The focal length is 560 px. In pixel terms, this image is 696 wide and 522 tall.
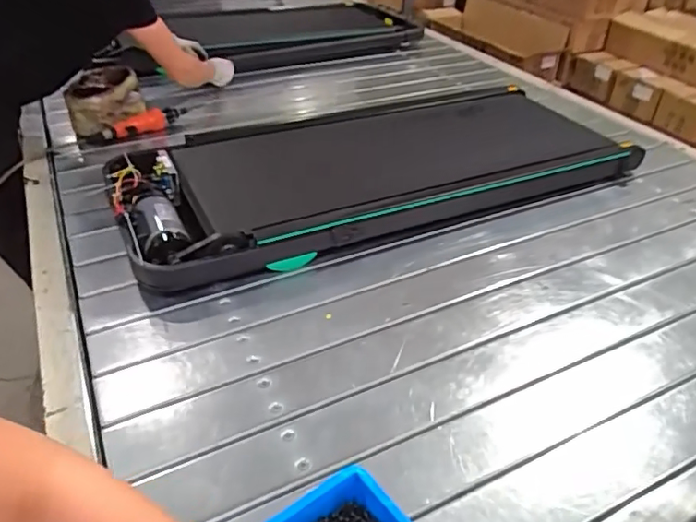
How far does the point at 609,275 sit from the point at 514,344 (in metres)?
0.284

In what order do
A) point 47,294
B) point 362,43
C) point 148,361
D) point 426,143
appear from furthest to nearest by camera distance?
point 362,43 → point 426,143 → point 47,294 → point 148,361

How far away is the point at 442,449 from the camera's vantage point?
749mm

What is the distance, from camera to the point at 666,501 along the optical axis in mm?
695

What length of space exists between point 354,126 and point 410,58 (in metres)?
0.800

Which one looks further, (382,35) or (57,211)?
(382,35)

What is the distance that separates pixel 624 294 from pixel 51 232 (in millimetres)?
1068

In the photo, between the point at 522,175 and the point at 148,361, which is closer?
the point at 148,361

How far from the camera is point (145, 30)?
1197mm

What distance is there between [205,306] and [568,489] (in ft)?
2.001

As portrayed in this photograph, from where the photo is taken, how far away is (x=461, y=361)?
2.874 feet

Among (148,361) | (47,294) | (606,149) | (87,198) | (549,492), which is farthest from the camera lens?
(606,149)

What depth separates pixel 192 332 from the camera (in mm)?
905

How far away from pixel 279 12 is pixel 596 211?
1456mm

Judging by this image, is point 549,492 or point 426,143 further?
point 426,143

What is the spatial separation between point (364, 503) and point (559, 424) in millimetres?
320

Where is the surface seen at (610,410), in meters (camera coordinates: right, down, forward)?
(0.375, 0.214, 0.800)

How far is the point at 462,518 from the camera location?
675 mm

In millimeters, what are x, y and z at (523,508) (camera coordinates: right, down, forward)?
(214, 301, 681)

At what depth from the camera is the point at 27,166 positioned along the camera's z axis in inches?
49.02

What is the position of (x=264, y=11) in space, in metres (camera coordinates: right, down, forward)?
(-0.317, -0.948, 2.116)

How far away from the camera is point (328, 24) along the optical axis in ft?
6.576

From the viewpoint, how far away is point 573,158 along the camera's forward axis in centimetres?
126.4
